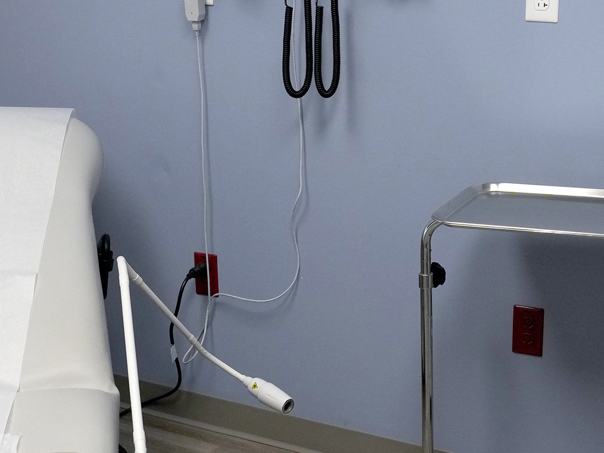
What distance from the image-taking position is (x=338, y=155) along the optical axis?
2.43 meters

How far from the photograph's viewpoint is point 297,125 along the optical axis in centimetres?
247

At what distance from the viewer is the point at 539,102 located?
7.11 ft

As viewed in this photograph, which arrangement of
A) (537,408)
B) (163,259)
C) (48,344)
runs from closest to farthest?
(48,344), (537,408), (163,259)

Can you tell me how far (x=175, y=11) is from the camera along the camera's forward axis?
2579 millimetres

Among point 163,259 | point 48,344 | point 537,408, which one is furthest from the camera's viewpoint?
point 163,259

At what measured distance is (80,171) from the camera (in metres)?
2.16

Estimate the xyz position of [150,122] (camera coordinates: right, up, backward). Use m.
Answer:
(-0.38, 0.26, -2.69)

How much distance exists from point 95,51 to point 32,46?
21cm

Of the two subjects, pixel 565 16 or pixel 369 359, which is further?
pixel 369 359

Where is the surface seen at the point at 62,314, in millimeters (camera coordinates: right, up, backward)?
(-447, -165, -1985)

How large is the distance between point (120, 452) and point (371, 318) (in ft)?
2.37

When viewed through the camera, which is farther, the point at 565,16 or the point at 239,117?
the point at 239,117

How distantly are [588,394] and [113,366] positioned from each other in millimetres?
1256

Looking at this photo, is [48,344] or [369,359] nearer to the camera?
[48,344]

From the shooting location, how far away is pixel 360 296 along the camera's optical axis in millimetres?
2475

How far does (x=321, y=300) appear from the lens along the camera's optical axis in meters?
2.53

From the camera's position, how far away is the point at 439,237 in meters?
2.35

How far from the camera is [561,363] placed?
7.39ft

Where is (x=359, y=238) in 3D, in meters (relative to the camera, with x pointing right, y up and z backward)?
(0.13, -0.03, -2.44)

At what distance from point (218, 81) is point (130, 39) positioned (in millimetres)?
278

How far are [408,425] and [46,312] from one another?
0.93 m

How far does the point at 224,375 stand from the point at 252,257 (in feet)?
1.12
